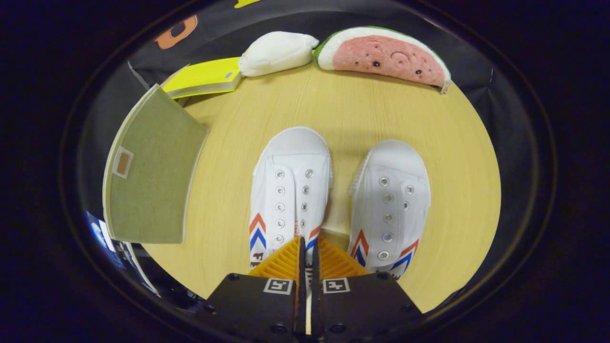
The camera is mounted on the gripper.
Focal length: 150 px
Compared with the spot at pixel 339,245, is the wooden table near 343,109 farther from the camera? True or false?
True
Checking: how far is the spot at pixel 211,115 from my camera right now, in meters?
Somewhere near 0.255 meters.
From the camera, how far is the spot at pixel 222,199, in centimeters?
About 19.2 centimeters.
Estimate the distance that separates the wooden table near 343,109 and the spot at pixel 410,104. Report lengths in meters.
0.133 meters or so.
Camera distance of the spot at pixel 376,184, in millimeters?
It's about 127 millimeters away.
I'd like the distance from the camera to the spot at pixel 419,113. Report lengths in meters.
About 0.194 meters.
